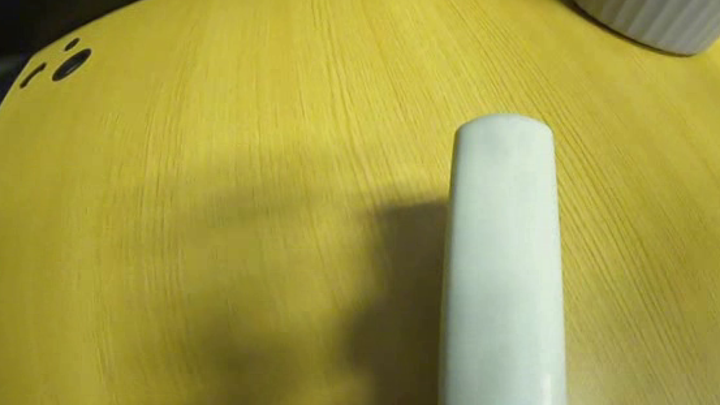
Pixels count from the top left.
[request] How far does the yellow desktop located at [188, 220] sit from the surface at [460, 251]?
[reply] 13.2 centimetres.
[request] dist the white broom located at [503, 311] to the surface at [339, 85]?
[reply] 16.5 centimetres.
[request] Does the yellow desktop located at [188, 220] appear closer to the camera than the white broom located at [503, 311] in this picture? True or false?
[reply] False.
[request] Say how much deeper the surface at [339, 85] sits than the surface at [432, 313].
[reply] 6.5 centimetres.
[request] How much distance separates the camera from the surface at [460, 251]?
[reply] 11.2 centimetres.
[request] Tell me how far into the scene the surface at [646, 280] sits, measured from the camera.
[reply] 14.9 centimetres.
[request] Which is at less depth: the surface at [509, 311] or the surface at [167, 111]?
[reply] The surface at [509, 311].
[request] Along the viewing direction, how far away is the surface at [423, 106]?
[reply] 20.5 centimetres.
